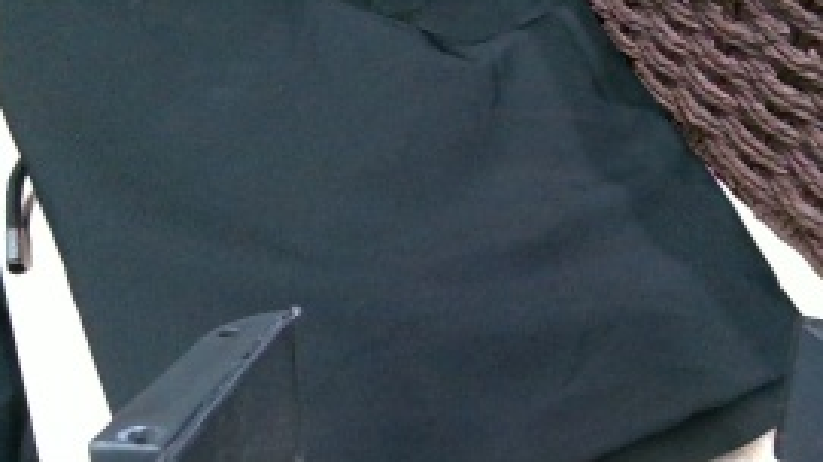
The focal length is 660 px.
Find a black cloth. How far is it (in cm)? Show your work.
Position in the image: (362, 141)
Endpoints: (82, 318), (654, 106)
Size in pixels = sqrt((654 - 82)^2 + (318 - 106)^2) = 610 px
Actual size ≈ 20.0 cm
Distance from the camera = focal length * actual size / size in pixels = 660 * 20.0 / 610 = 21.6 cm
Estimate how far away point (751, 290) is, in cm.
19.6
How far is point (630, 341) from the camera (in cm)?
18.4
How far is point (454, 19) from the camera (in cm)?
26.9
